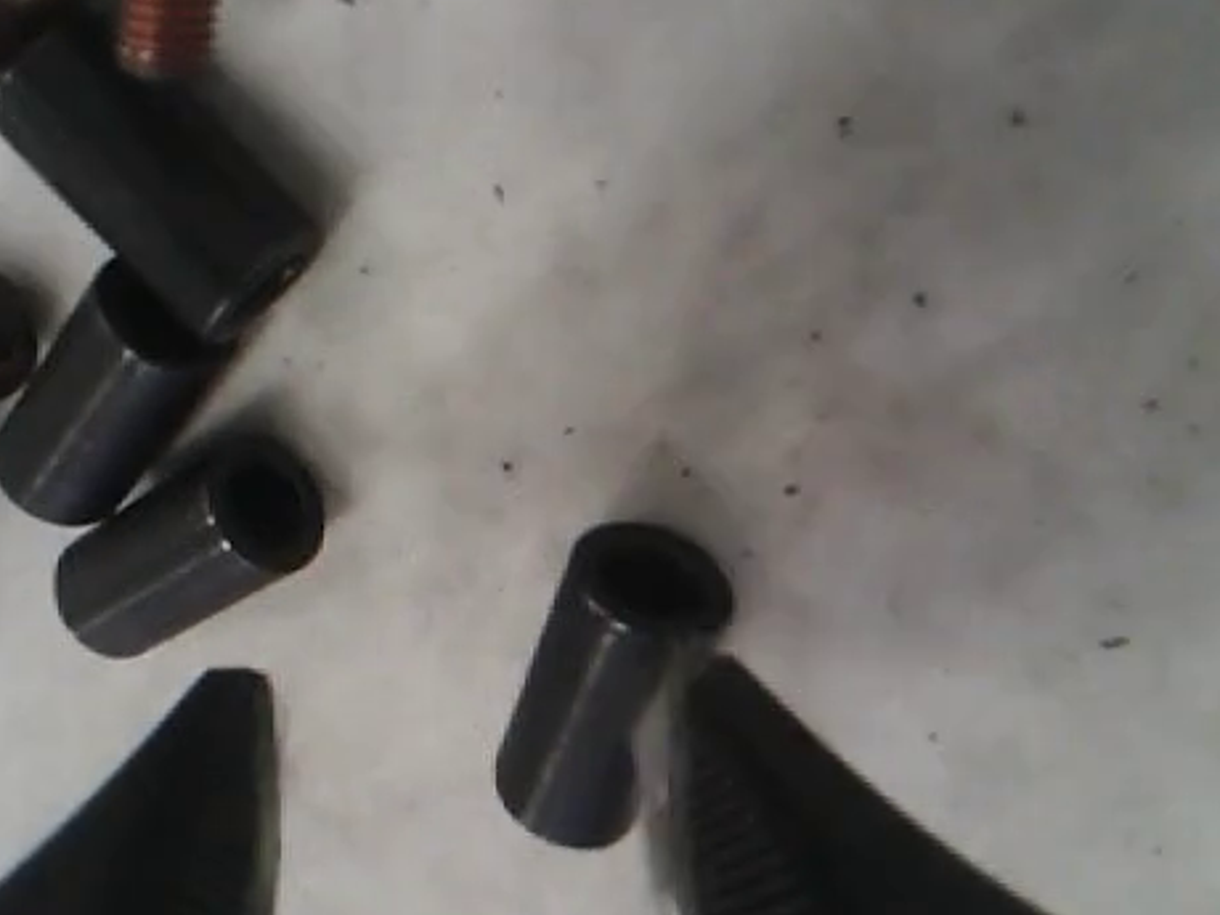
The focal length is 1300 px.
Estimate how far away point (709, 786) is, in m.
0.103
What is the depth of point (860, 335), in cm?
12.4
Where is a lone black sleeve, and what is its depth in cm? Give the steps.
Location: (598, 682)
Endpoints: (554, 844), (671, 528)
Apparent size = √((671 − 554)² + (844 − 528)²) = 337 px
True size ≈ 3.8 cm
Distance = focal length × true size ÷ apparent size = 1300 × 3.8 ÷ 337 = 14.7 cm
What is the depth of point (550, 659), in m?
0.140
